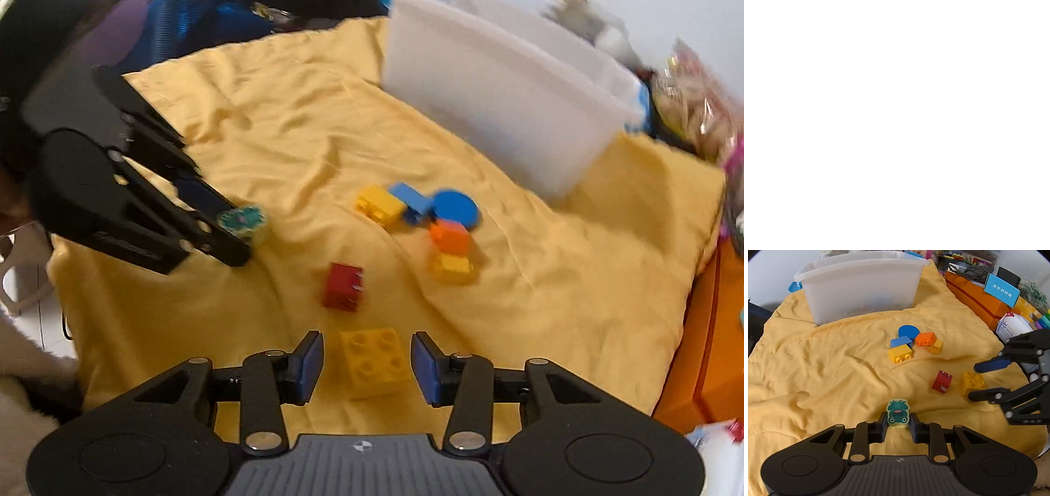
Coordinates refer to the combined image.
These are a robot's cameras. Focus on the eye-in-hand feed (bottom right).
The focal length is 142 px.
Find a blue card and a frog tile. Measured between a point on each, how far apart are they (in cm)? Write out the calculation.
Blue card: at (1002, 293), depth ≈ 22.7 cm
Frog tile: at (897, 413), depth ≈ 13.8 cm
Difference across the image ≈ 37.1 cm
Depth difference = 22.7 - 13.8 = 8.9 cm
Distance = √(difference across the image² + depth difference²) = √(37.1² + 8.9²) = 38.2 cm
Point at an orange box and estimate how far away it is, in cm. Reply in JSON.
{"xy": [974, 297], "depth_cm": 32.0}
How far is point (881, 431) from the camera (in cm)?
10.0
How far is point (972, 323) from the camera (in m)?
0.290
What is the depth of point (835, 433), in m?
0.080
